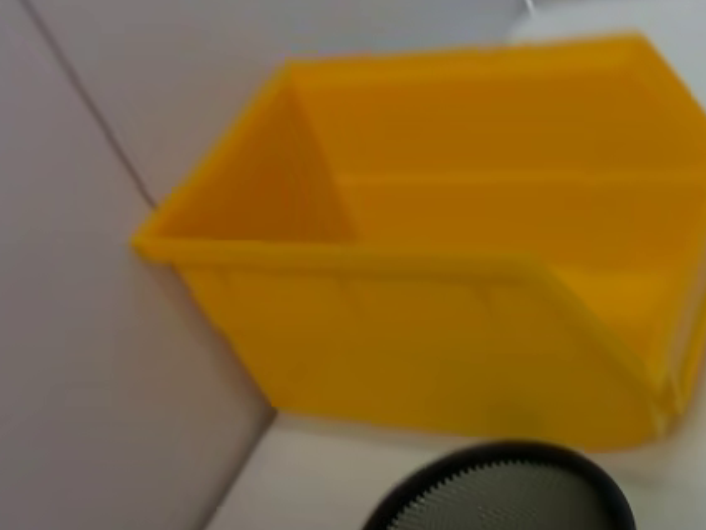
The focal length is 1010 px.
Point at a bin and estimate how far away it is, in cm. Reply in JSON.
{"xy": [408, 274], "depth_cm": 37.3}
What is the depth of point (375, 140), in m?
0.50
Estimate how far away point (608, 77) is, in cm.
43.0
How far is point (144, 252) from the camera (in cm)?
42.2
